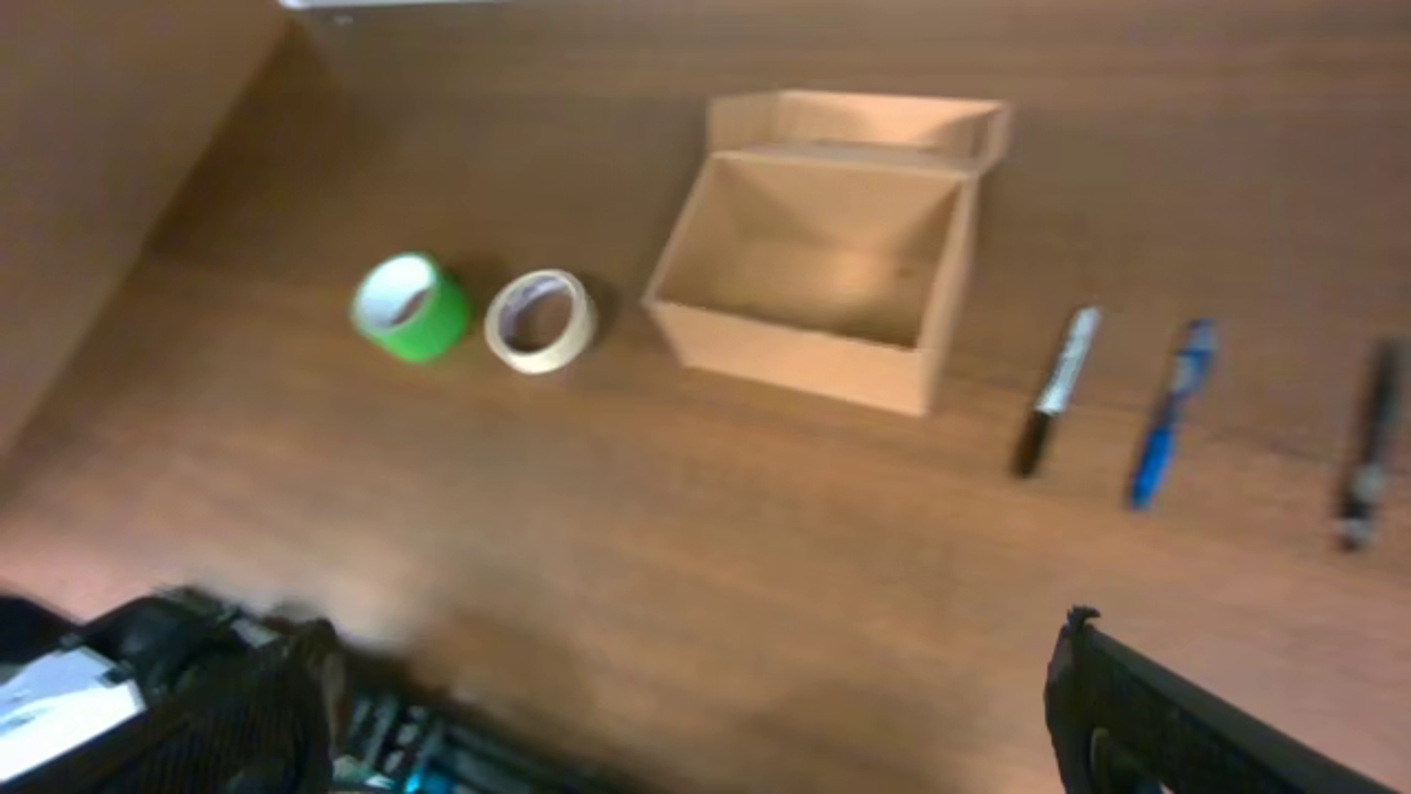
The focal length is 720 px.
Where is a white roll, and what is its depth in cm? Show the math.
Pixel: (536, 285)
Opposite edges: (490, 347), (589, 298)
Apparent span = sqrt((589 - 490)^2 + (347 - 298)^2) = 110 px
Physical span ≈ 9.8 cm
Distance from the camera = focal length * physical span / apparent span = 720 * 9.8 / 110 = 64.1 cm
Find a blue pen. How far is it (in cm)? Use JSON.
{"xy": [1198, 351], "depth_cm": 47.5}
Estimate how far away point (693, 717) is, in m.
0.476
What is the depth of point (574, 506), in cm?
56.5
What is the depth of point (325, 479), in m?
0.649
